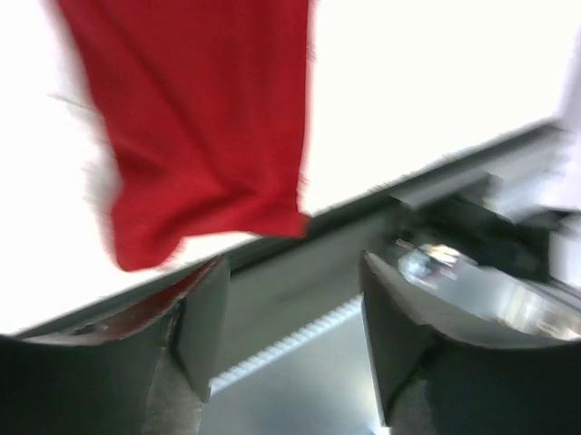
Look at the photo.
lens-to-spot at pixel <507, 23> distance (cm) = 38.7
the spot at pixel <169, 85> z-depth (cm) = 21.5
the spot at pixel <44, 253> vs the spot at pixel <330, 15> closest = spot at pixel <44, 253>
the spot at pixel <23, 61> z distance from camera (cm) = 18.1
